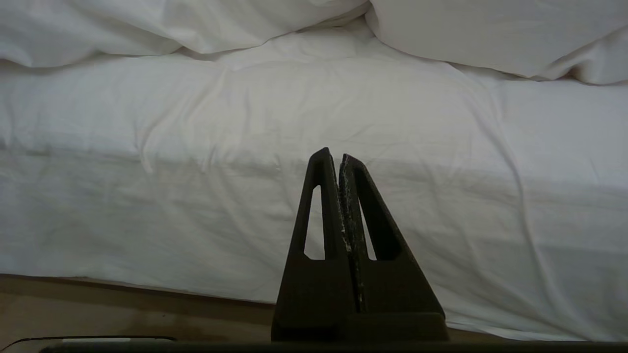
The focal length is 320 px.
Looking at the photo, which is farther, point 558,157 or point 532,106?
point 532,106

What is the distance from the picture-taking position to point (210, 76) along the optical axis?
36.4 centimetres

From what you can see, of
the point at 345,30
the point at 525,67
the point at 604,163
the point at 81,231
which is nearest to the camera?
the point at 604,163

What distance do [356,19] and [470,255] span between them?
0.38 metres

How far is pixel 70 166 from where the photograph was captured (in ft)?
1.11

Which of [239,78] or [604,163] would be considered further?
[239,78]

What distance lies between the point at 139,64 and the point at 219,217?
0.21 metres

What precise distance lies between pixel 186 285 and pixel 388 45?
41.3 centimetres

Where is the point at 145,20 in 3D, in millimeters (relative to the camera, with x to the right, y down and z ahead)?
(-191, -179, 357)

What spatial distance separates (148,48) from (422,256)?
399 millimetres

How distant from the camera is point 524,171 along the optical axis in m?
0.28

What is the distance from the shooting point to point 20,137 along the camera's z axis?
0.34 metres

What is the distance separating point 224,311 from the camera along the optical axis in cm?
71.1

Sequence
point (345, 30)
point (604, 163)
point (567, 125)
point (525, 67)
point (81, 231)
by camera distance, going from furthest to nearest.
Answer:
point (345, 30) > point (81, 231) > point (525, 67) > point (567, 125) > point (604, 163)

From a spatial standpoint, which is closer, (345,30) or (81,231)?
(81,231)

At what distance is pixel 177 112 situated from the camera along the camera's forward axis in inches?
12.93

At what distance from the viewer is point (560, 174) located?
10.85 inches

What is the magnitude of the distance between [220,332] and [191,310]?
0.09 m

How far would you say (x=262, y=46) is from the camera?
1.373ft

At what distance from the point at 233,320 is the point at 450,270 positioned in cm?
53.7

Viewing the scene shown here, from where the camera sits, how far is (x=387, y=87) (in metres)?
0.33

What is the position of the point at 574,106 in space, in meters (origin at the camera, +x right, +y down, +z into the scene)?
(0.265, -0.073, 0.320)

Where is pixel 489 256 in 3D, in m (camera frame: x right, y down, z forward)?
(0.171, 0.076, 0.309)
